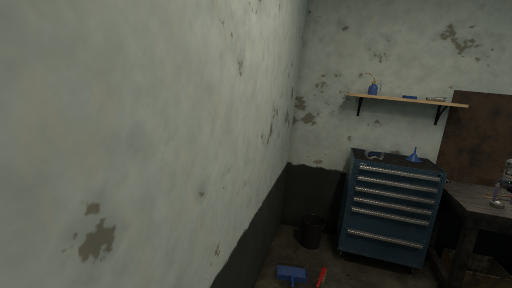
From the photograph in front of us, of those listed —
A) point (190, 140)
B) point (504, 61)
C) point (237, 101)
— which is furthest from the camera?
point (504, 61)

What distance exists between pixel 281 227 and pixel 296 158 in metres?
0.78

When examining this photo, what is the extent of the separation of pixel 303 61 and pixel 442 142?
4.775 ft

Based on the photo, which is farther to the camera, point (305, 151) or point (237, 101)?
point (305, 151)

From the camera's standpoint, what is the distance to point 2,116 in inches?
12.38

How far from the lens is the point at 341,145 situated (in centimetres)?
272.4

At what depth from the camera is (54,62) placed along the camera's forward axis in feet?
1.19

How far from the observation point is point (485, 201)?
2.07 m

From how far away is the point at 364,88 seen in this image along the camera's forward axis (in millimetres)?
2566

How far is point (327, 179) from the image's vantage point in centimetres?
282.8

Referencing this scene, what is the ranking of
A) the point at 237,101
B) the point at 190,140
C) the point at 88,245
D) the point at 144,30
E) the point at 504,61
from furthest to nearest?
the point at 504,61, the point at 237,101, the point at 190,140, the point at 144,30, the point at 88,245

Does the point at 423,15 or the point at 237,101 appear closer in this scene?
the point at 237,101

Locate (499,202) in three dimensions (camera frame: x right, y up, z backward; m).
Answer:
(1.764, -0.424, -1.998)

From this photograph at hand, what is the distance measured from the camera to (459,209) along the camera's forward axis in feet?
6.51

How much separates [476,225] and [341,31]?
6.102ft

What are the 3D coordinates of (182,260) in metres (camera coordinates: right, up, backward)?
(-0.219, -0.347, -0.823)

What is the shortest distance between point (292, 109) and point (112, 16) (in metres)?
2.31

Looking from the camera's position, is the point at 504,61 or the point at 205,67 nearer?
the point at 205,67

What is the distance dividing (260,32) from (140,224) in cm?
97.9

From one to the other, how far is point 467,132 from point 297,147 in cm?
148.8

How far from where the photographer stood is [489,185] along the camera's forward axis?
2.44 meters

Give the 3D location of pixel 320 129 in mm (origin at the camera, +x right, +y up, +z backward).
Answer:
(643, 144, -2748)

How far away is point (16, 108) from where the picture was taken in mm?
327
